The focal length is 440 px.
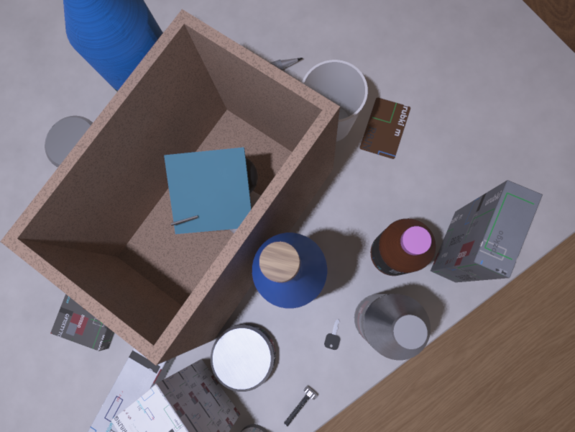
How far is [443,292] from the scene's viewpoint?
1.977ft

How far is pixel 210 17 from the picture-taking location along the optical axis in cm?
70.3

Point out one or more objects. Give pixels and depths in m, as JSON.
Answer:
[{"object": "cup", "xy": [340, 90], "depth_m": 0.615}, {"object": "key", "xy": [333, 338], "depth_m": 0.599}, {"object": "can", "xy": [243, 357], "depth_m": 0.572}, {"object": "tile", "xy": [208, 189], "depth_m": 0.533}]

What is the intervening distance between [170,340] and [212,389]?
0.648ft

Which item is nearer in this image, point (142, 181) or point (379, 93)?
point (142, 181)

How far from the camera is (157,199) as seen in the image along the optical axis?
64.5 centimetres

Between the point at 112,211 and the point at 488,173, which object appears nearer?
the point at 112,211

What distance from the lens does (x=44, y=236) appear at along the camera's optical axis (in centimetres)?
46.5

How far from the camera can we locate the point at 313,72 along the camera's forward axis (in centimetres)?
56.3

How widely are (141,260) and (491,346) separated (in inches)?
38.55

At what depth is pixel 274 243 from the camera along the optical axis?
0.33 m

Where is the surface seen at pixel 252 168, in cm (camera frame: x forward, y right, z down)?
(54.8, -4.4, -6.0)

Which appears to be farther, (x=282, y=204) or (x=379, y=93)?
(x=379, y=93)

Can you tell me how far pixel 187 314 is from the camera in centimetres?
40.3

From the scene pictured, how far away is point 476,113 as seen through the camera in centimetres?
64.4

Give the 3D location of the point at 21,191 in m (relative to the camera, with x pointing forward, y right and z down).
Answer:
(0.674, -0.411, -0.038)

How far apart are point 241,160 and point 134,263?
0.800ft

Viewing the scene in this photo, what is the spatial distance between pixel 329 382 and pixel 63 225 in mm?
390
